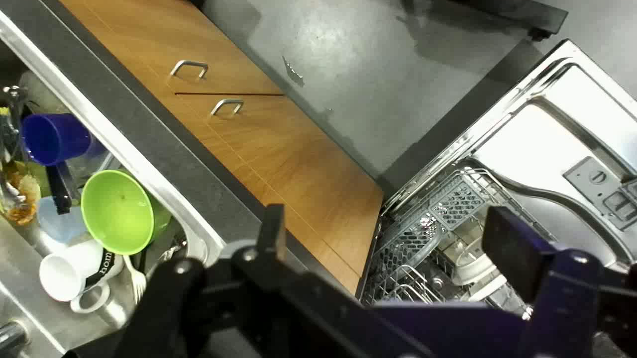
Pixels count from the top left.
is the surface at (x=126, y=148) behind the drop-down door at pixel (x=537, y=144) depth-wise Nope
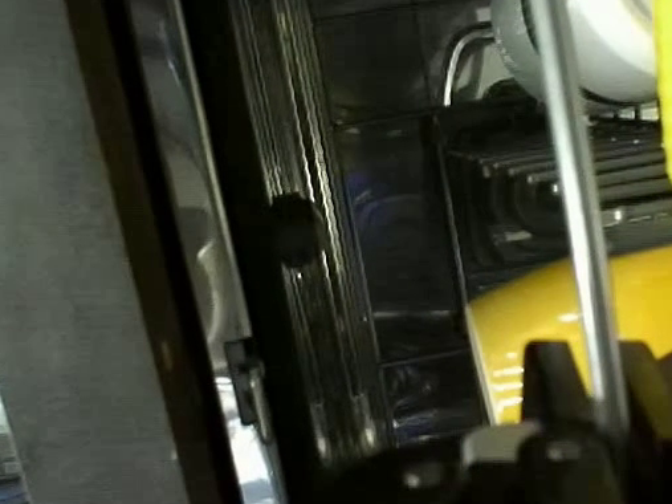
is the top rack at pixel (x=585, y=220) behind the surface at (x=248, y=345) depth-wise Nope
